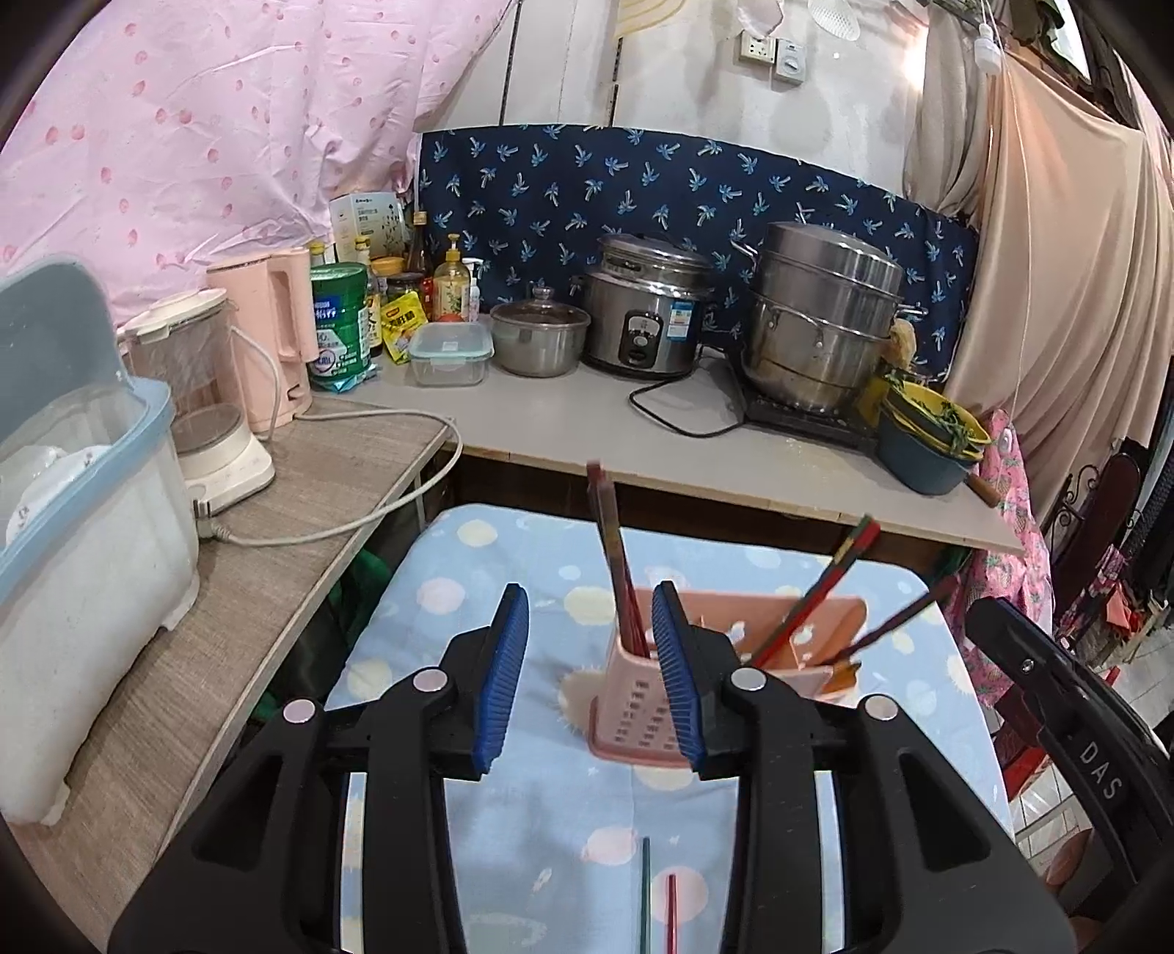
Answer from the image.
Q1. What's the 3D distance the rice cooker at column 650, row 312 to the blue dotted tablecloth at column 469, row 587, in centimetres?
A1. 58.0cm

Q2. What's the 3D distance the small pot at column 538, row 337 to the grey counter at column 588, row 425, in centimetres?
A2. 20.7cm

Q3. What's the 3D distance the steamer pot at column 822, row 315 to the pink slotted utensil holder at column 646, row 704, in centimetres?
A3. 66.6cm

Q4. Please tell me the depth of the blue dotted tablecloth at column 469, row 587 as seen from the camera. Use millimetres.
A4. 448mm

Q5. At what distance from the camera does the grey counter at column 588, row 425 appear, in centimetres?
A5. 69.6cm

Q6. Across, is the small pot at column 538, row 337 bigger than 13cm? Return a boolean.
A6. true

